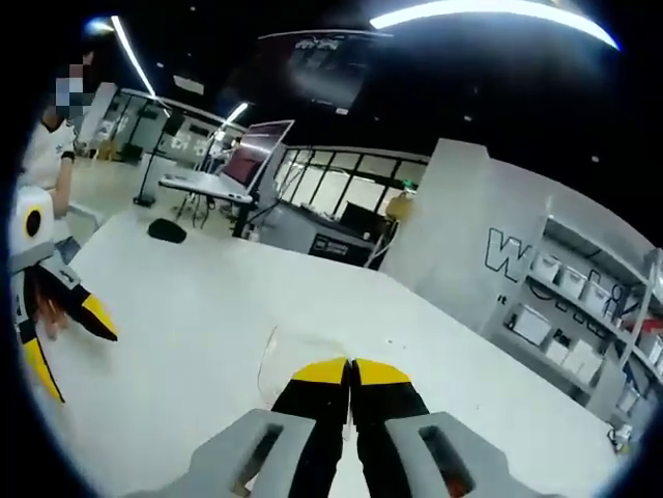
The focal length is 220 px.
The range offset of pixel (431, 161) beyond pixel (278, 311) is 2.33 m.
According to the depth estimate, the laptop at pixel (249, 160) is 0.57 m from the camera.
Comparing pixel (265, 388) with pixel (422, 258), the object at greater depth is pixel (422, 258).
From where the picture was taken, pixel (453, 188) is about 2.48 m away.
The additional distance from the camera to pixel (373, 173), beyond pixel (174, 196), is 1.16 m.
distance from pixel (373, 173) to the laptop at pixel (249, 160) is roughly 3.92 m
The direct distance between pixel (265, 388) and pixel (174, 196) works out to 4.28 m.
